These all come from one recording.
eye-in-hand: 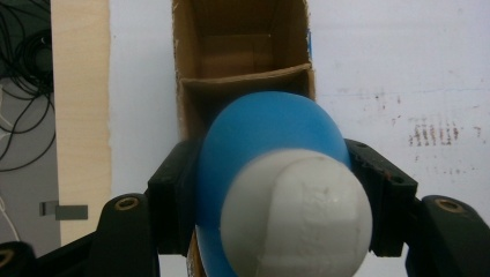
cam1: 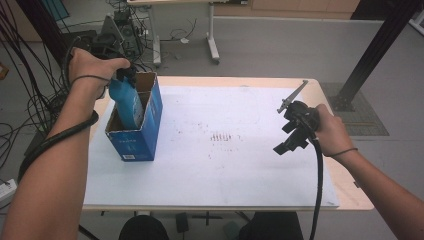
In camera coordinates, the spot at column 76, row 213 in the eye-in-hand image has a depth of 357 mm.
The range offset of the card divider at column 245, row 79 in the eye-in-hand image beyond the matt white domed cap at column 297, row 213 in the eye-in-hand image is 126 mm.
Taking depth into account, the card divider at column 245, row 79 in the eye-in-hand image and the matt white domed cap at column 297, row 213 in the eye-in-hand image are 139 mm apart.
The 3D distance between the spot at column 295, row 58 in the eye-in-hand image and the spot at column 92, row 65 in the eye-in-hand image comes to 295 mm.
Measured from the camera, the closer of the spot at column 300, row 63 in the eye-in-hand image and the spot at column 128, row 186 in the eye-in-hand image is the spot at column 300, row 63 in the eye-in-hand image.
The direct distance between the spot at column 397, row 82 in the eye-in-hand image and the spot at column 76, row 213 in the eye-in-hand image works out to 492 mm.
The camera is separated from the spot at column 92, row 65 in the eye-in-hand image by 354 mm.
